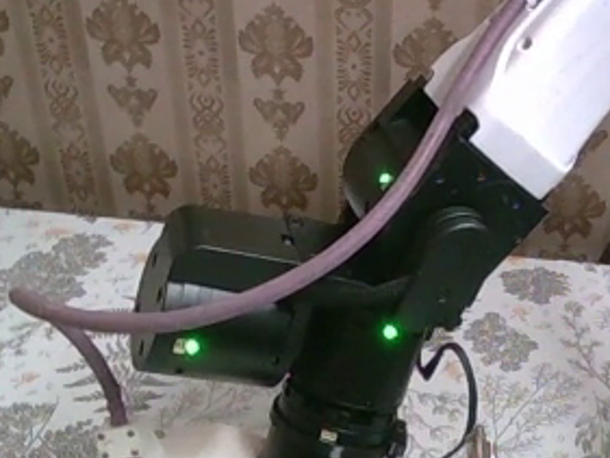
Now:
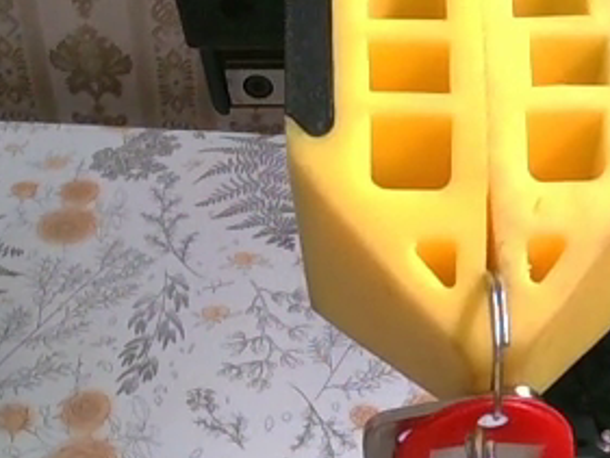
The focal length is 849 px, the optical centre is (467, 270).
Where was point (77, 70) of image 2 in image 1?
[270, 186]
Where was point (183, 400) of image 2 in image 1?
out of view
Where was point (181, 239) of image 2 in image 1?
hidden
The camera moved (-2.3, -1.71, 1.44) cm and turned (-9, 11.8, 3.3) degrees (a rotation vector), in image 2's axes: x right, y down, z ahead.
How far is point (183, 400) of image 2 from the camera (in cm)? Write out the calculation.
In image 1: out of view, so can't triangulate
Estimated depth ≈ 50.9 cm
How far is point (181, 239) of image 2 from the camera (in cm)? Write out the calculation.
In image 1: hidden, so can't triangulate
Estimated depth ≈ 61.8 cm
